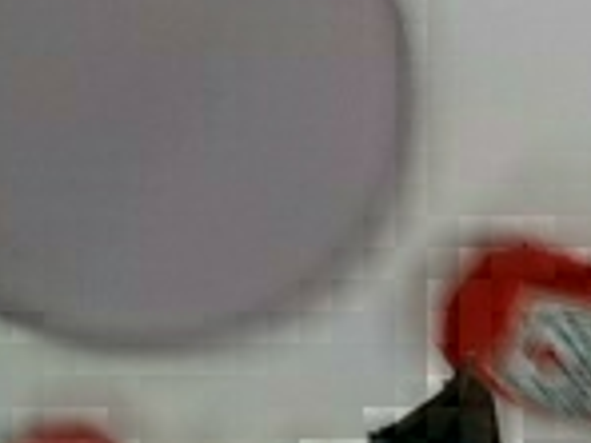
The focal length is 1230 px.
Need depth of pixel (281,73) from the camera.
569 mm.
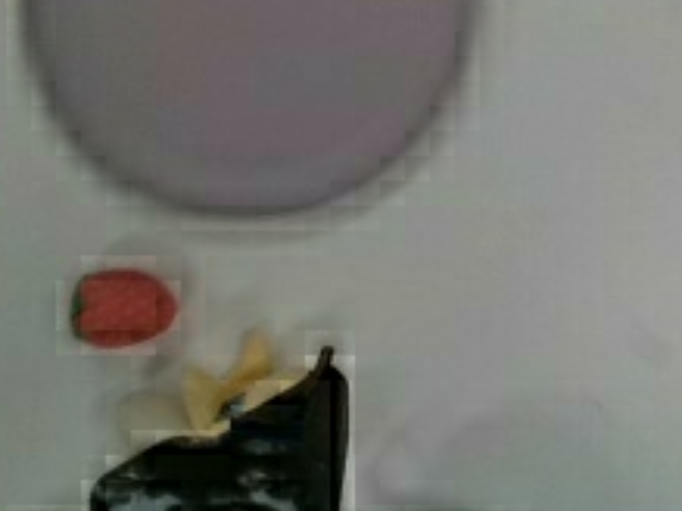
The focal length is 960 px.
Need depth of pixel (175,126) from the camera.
507 mm.
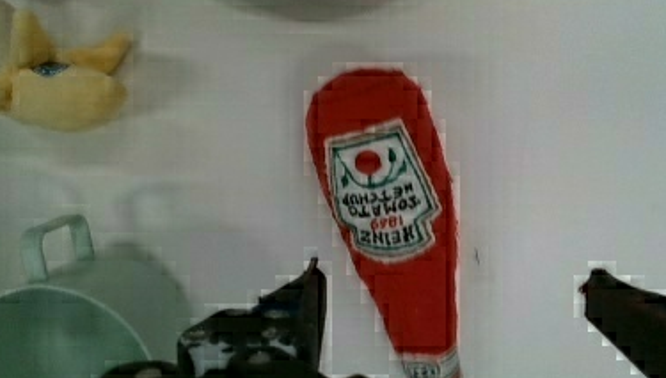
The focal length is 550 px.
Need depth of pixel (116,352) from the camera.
338 mm.
